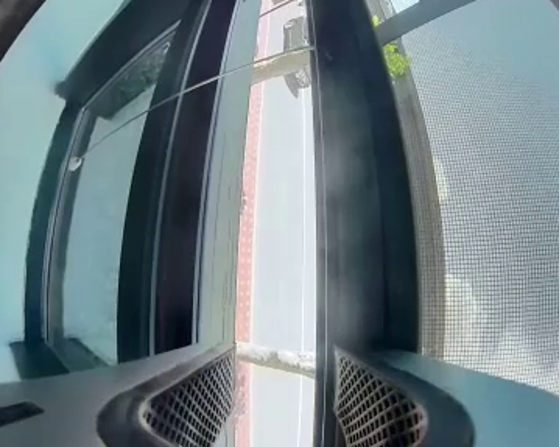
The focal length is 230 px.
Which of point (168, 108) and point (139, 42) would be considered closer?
point (168, 108)

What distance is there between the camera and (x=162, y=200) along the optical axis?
0.522ft

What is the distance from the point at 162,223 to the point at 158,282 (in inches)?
1.61

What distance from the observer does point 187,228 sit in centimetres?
16.1

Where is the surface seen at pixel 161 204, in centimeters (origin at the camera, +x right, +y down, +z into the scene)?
(-8.5, -1.4, 15.8)

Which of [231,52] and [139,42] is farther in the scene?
[139,42]

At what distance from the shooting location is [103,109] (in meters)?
0.731

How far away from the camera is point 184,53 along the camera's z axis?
0.193 meters

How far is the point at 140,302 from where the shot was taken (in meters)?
0.147

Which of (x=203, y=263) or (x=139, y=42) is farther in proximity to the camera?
(x=139, y=42)

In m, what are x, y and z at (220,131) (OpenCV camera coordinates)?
(-0.050, -0.078, 0.189)

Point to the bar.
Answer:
(335, 175)

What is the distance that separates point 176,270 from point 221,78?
170 millimetres

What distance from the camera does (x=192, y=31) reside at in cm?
20.0

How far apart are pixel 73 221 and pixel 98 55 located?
20.97 inches

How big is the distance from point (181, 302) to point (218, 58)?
8.53 inches

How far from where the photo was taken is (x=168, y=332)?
0.143 meters

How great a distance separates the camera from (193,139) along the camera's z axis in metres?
0.174
